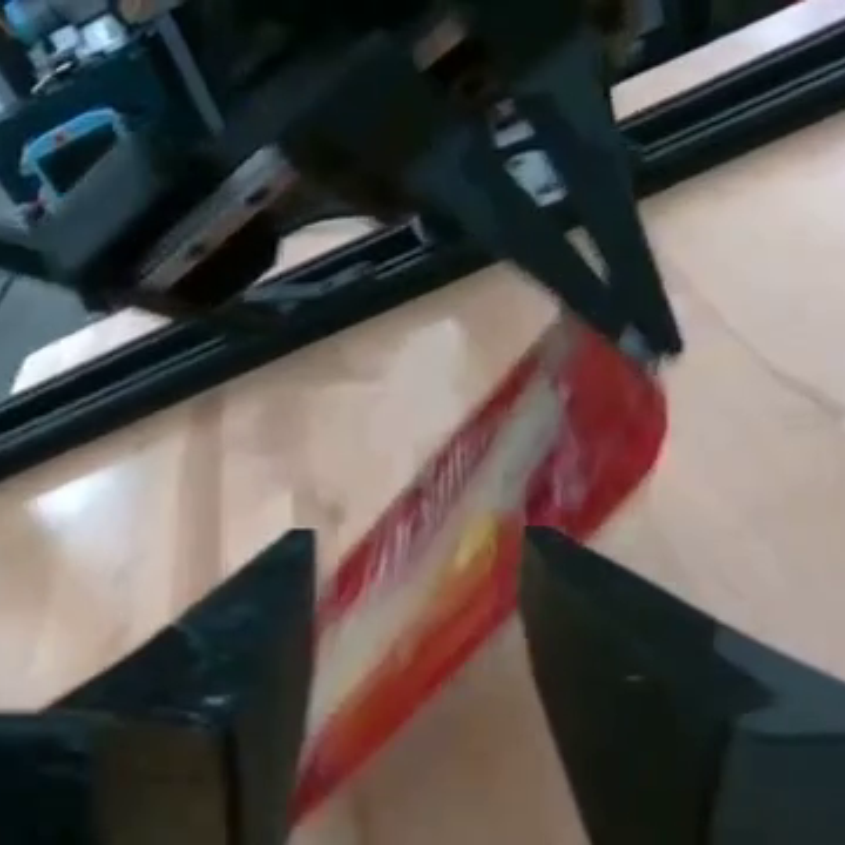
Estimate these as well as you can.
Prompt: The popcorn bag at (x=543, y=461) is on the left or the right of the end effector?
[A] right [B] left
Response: [A]

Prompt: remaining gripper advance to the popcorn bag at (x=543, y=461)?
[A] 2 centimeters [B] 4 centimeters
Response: [B]

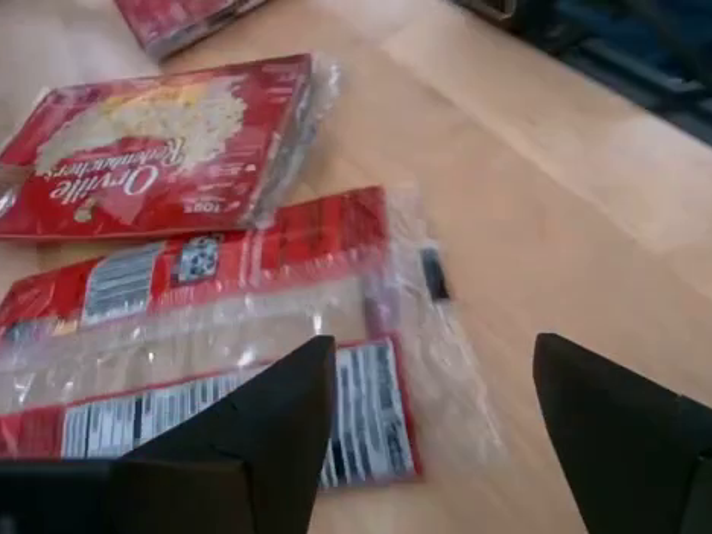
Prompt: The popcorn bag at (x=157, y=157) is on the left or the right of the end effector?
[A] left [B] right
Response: [A]

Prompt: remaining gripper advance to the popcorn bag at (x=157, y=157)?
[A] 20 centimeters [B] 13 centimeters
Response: [B]

